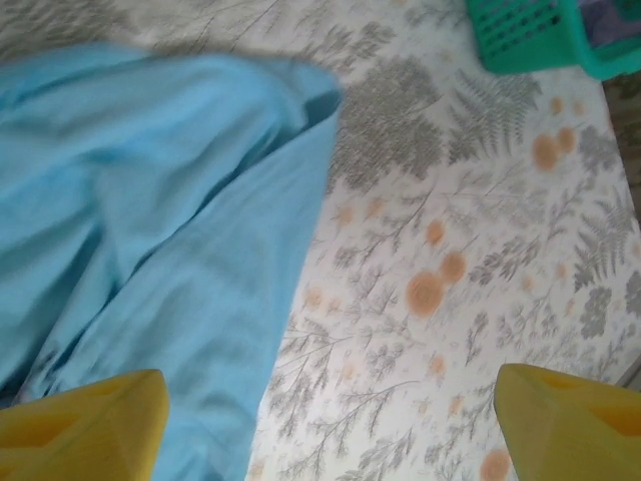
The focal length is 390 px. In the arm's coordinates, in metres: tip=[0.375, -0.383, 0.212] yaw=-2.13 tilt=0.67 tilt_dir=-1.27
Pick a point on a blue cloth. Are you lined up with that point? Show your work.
Blue cloth: at (163, 179)
Where the gripper would land if lowered vertically: (205, 307)
Offset right in the image: about -0.024 m
Offset up in the image: about 0.080 m
Image right, in the arm's axes = (cos(yaw), sin(yaw)) = (cos(-2.13), sin(-2.13)) = (-0.531, -0.848)
Image up, in the arm's axes = (-sin(yaw), cos(yaw)) = (0.848, -0.531)
Move = offset right * image right + offset up * image up = -0.024 * (-0.531, -0.848) + 0.080 * (0.848, -0.531) = (0.081, -0.022) m
Target = tip + move = (0.375, -0.383) + (0.081, -0.022) = (0.456, -0.405) m
Distance to move = sqrt(0.081^2 + (-0.022)^2) = 0.084 m
Lined up (within 0.02 m)? 0.084 >= 0.02, so no
